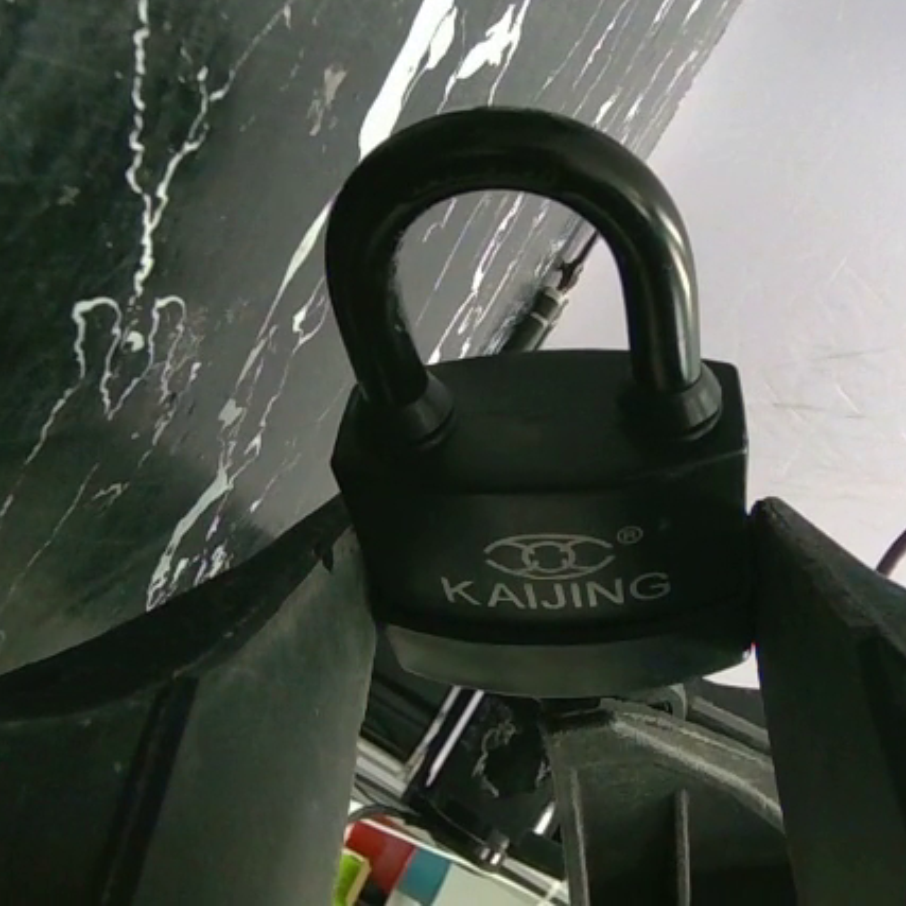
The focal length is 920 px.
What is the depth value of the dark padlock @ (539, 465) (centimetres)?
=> The depth is 11.3 centimetres.
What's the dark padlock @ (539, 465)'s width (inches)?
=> Approximately 2.0 inches.
